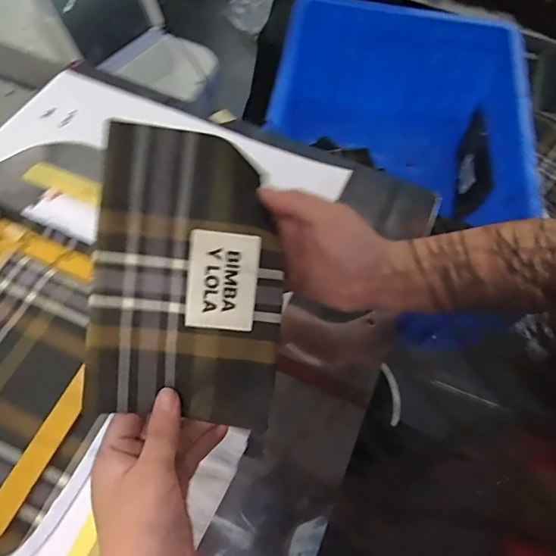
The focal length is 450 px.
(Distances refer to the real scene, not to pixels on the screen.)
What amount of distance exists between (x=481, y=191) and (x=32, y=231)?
64.3 centimetres

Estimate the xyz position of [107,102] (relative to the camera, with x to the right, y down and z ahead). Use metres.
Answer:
(-0.190, -0.195, 0.502)

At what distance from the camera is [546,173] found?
32.10 inches

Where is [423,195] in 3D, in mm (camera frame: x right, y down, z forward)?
(152, -87, 473)

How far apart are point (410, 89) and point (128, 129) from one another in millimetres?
653

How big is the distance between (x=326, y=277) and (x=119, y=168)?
155mm

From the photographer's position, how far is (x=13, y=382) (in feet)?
1.190

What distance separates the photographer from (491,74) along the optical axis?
652mm

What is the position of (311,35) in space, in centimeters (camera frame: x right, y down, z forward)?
(6.2, -44.2, 82.5)

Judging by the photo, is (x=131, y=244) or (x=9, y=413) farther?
(x=9, y=413)

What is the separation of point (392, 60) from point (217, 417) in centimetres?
71.9

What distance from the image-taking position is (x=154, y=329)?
0.938ft

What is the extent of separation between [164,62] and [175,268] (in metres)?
0.525

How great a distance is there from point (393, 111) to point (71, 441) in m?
0.753

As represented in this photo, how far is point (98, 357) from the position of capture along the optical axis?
28.0 centimetres

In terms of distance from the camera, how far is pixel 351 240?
303 mm

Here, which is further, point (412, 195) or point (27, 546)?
point (412, 195)

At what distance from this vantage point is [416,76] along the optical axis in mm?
771

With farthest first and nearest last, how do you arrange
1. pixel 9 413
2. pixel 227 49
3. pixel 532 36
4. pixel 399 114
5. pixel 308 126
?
pixel 227 49 > pixel 532 36 > pixel 308 126 > pixel 399 114 > pixel 9 413

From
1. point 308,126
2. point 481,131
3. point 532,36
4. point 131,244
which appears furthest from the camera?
point 532,36

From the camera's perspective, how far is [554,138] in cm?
92.0

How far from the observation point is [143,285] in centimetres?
28.2

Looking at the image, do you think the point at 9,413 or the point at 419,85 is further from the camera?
the point at 419,85
